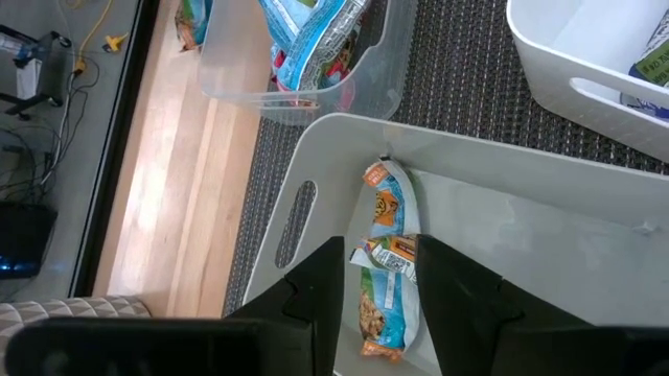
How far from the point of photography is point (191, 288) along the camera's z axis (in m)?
0.337

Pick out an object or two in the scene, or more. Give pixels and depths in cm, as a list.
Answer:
- dark mat (471, 94): 23.9 cm
- blue-and-orange bar (389, 260): 19.4 cm
- grey tray (491, 226): 21.6 cm

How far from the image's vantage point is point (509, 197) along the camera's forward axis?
213 millimetres

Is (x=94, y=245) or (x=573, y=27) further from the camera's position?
(x=94, y=245)

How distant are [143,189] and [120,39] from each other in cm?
280.3

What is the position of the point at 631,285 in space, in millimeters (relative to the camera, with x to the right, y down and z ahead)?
(156, 50, 178)

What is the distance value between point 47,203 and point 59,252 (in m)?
0.495

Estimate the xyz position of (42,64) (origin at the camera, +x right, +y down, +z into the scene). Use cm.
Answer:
(-245.8, -105.4, 278.9)

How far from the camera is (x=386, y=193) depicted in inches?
9.04

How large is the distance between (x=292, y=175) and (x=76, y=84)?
11.325ft

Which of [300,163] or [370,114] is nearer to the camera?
[300,163]

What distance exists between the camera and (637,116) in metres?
0.141

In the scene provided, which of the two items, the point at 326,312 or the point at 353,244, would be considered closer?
the point at 326,312

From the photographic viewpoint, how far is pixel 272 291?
0.067 metres

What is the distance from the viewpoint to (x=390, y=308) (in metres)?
0.216

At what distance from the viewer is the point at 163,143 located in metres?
0.402

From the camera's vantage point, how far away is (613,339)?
3.6 cm

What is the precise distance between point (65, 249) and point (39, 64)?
161.9 cm
